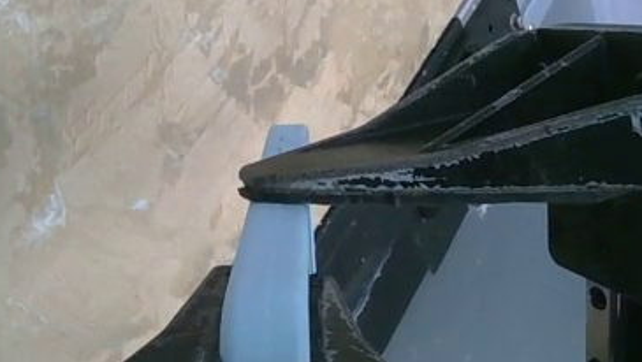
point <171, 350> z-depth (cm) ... 10.1
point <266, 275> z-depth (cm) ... 11.7
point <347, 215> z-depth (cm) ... 46.8
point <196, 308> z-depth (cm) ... 12.1
